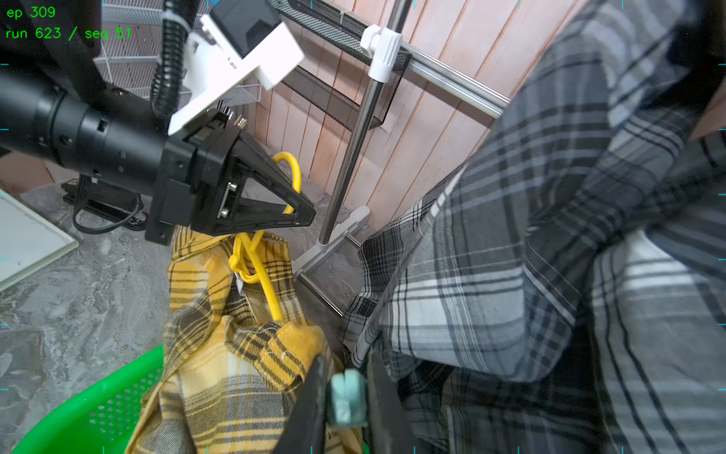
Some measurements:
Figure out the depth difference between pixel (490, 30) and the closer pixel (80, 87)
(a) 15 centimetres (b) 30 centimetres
(b) 30 centimetres
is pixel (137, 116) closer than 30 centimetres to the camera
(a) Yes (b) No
(a) Yes
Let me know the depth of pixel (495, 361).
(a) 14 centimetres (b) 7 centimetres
(a) 14 centimetres
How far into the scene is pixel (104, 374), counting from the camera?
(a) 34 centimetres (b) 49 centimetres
(a) 34 centimetres
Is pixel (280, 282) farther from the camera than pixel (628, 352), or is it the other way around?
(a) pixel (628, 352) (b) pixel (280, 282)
(b) pixel (280, 282)
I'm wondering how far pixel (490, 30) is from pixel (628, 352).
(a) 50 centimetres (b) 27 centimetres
(a) 50 centimetres
